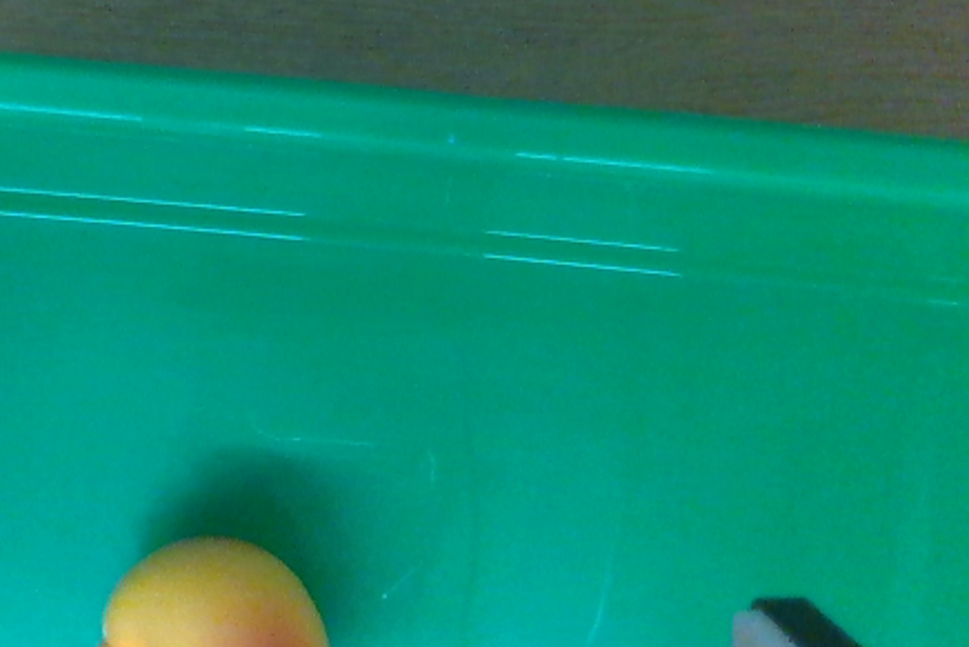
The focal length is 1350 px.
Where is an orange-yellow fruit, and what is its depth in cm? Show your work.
Position in the image: (207, 599)
Endpoints: (110, 601), (310, 601)
Size in the image = 310 - 110 = 200 px
Real size ≈ 5.0 cm
Depth = focal length · real size / size in the image = 1350 · 5.0 / 200 = 33.8 cm
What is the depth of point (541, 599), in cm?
37.0
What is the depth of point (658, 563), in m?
0.370
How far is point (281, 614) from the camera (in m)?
0.331
